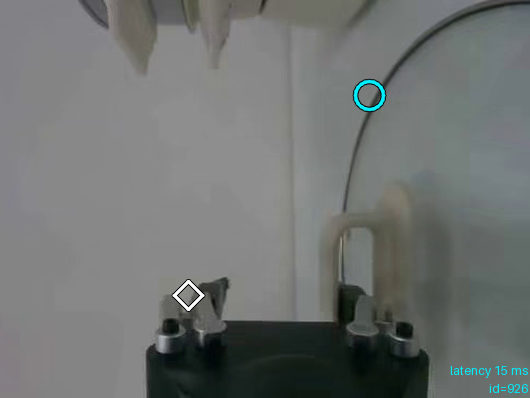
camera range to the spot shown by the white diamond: 22 inches
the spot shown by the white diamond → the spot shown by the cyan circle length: 16 inches
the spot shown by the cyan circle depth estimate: 12 inches
